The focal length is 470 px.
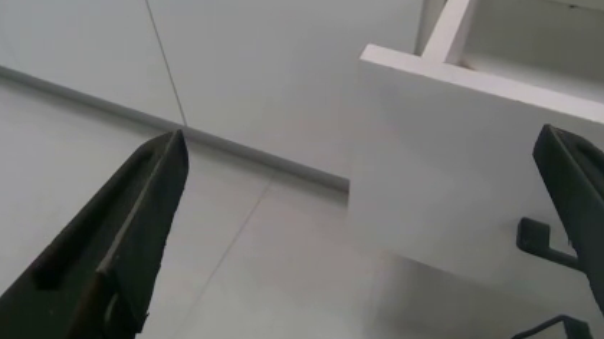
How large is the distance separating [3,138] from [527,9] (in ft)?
3.22

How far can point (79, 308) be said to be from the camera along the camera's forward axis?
76mm

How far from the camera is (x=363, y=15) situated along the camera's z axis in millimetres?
532

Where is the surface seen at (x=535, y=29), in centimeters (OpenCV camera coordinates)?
(28.6, -17.1, 55.0)

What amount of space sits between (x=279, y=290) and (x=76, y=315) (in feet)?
2.33

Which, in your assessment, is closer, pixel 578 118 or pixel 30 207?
pixel 578 118

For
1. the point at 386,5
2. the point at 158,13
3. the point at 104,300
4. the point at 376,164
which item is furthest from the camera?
the point at 158,13

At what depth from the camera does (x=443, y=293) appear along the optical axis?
73.7cm

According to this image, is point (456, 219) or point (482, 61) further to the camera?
point (482, 61)

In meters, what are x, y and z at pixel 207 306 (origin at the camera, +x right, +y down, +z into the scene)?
(-0.149, 0.219, 0.750)

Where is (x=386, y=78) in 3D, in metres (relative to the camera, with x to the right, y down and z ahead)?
(0.051, -0.055, 0.279)

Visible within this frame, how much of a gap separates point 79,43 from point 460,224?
0.70 metres

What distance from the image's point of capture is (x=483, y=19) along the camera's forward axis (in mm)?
567

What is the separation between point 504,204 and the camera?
1.060 ft

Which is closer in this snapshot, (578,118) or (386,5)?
(578,118)

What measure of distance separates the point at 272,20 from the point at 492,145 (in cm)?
38.5

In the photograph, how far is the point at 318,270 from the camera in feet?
2.56

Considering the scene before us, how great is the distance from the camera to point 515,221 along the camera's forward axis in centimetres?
33.1

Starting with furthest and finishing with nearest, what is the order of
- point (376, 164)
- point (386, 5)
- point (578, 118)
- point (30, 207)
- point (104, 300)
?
1. point (30, 207)
2. point (386, 5)
3. point (376, 164)
4. point (578, 118)
5. point (104, 300)

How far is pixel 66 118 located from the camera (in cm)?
99.3

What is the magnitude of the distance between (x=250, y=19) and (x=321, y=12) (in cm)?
10.3

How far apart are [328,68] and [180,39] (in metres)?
0.23

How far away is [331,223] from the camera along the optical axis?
0.83 meters
